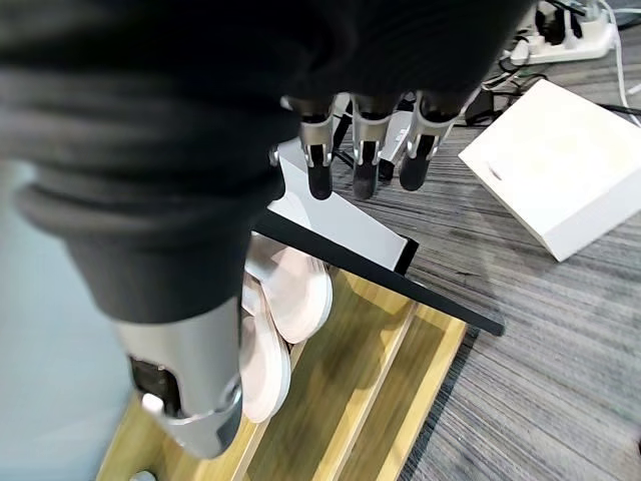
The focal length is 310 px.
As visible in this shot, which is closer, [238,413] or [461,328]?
[238,413]

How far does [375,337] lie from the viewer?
0.53 m

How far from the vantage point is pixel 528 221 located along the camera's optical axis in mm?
547

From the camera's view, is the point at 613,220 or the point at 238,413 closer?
the point at 238,413

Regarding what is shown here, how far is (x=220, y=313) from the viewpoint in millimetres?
69

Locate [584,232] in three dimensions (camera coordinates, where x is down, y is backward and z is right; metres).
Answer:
(-0.040, -0.553, 0.486)

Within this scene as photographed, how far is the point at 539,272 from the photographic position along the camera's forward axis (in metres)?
0.64

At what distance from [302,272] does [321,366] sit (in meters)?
0.28

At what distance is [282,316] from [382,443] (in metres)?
0.45

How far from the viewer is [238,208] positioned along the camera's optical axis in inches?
2.42

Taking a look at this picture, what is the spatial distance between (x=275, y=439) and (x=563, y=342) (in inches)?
22.09

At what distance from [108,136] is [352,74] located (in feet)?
0.17

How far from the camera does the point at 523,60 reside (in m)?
0.78

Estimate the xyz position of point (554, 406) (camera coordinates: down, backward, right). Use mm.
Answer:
(261, -546, 428)

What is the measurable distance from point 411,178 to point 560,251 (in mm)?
582

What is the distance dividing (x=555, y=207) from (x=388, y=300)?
1.028ft

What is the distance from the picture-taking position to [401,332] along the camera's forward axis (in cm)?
50.7

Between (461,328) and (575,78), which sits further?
(575,78)

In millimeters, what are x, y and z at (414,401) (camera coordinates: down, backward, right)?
(290, -630, 213)

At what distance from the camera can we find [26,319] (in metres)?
0.43

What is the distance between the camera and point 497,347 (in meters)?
0.65

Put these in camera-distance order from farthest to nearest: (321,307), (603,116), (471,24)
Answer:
(603,116), (321,307), (471,24)

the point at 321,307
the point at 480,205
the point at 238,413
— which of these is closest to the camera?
the point at 238,413
